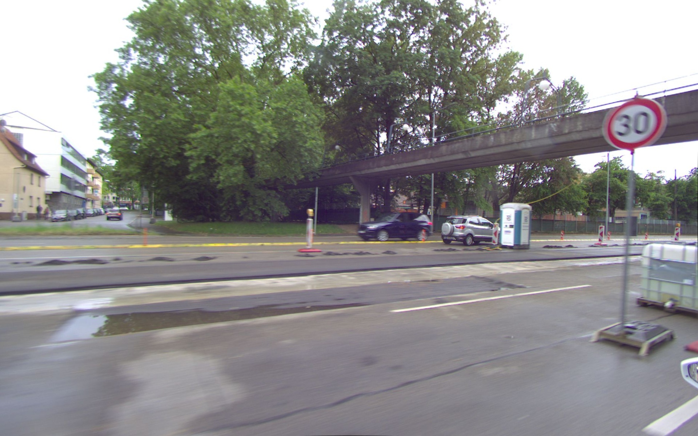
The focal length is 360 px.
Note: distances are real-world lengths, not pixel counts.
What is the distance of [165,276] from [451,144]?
57.0 ft

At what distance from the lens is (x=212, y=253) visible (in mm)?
12016

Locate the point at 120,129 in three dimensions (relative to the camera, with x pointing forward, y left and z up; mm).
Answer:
(26299, 16969, 6468)

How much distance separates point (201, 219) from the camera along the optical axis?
3782 centimetres

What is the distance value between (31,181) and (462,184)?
55.8m

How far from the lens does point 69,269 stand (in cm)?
822

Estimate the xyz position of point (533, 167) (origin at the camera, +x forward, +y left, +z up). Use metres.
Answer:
(41.99, -21.34, 5.96)

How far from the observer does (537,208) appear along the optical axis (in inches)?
1656

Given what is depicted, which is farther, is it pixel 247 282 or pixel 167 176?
pixel 167 176

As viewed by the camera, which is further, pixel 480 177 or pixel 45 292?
pixel 480 177

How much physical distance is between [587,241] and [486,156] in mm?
10904

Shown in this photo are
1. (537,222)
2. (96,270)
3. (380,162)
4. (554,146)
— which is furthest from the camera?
(537,222)

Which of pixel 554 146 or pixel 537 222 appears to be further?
pixel 537 222

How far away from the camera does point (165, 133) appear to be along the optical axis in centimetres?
3054

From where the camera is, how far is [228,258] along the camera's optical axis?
10.6 m

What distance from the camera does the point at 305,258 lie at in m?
11.3

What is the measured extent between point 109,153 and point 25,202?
32.1 meters

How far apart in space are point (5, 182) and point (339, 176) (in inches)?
1634

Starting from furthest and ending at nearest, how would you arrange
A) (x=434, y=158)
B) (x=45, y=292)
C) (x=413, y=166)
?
(x=413, y=166)
(x=434, y=158)
(x=45, y=292)

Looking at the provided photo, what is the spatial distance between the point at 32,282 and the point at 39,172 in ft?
196

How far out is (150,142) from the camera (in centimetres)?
2771

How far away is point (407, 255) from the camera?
1309 cm

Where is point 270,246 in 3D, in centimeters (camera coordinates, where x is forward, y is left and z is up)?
(1479, 335, -103)
